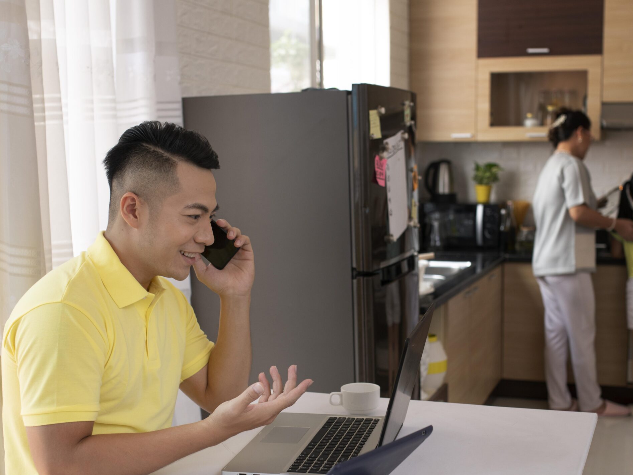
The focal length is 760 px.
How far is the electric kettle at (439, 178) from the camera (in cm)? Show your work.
Endpoints: (436, 160), (443, 203)
Physical size ≈ 26.7 cm
Apparent size = sqrt((443 - 436)^2 + (203 - 160)^2) = 44 px
Depth = focal length * physical size / apparent size = 760 * 26.7 / 44 = 461.2 cm
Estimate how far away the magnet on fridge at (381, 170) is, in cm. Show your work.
Endpoints: (381, 157), (379, 185)
Physical size ≈ 8.9 cm
Apparent size = sqrt((381 - 379)^2 + (185 - 157)^2) = 28 px
Depth = focal length * physical size / apparent size = 760 * 8.9 / 28 = 241.6 cm
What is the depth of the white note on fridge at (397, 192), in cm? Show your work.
Endpoints: (394, 135), (398, 238)
Physical size ≈ 35.2 cm
Apparent size = sqrt((398 - 394)^2 + (238 - 135)^2) = 103 px
Depth = focal length * physical size / apparent size = 760 * 35.2 / 103 = 259.7 cm
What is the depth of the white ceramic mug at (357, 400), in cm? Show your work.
Endpoints: (328, 399), (379, 398)
Physical size ≈ 10.5 cm
Apparent size = sqrt((379 - 328)^2 + (399 - 398)^2) = 51 px
Depth = focal length * physical size / apparent size = 760 * 10.5 / 51 = 156.5 cm
